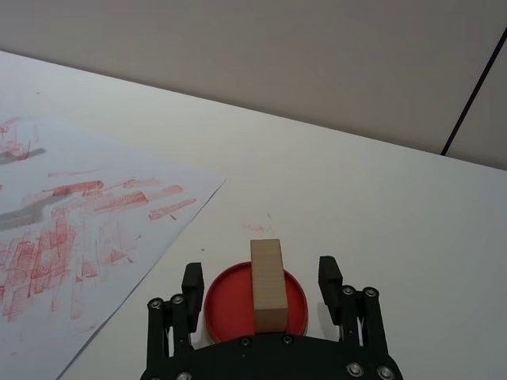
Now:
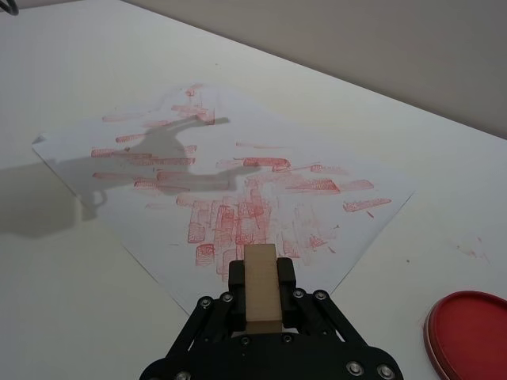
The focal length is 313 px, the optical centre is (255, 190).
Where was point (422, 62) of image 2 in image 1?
[233, 66]
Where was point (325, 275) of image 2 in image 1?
[120, 285]
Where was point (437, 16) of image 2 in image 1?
[231, 25]
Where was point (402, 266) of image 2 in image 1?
[195, 258]
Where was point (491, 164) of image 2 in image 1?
[290, 148]
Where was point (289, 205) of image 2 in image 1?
[95, 226]
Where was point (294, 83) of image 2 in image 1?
[121, 101]
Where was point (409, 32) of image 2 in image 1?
[214, 41]
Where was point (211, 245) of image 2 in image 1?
[2, 287]
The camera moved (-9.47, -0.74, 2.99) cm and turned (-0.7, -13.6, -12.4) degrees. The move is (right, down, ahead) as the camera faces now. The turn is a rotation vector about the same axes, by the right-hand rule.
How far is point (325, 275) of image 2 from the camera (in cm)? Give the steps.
Same point in image 1: (120, 285)
Lens distortion: small
Without the rotation = (120, 285) rotated by (0.7, 13.6, 12.4) degrees = (186, 253)
Disparity in x = 186 - 325 = -139 px
Pixels from centre = 186 - 255 = -69 px
Depth = (focal length · move right - pixels from centre · move ahead) / disparity = (313 · (-9.47) - (-69) · 2.99) / (-139) = (-2964.11 - (-206.31)) / (-139) = -2757.8 / (-139) = 19.8 cm
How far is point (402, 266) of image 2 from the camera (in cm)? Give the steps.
Same point in image 1: (195, 258)
Lens distortion: small
Without the rotation = (195, 258) rotated by (0.7, 13.6, 12.4) degrees = (257, 246)
Disparity in x = 257 - 402 = -145 px
Pixels from centre = 257 - 255 = 2 px
Depth = (focal length · move right - pixels from centre · move ahead) / disparity = (313 · (-9.47) - 2 · 2.99) / (-145) = (-2964.11 - 5.98) / (-145) = -2970.09 / (-145) = 20.5 cm
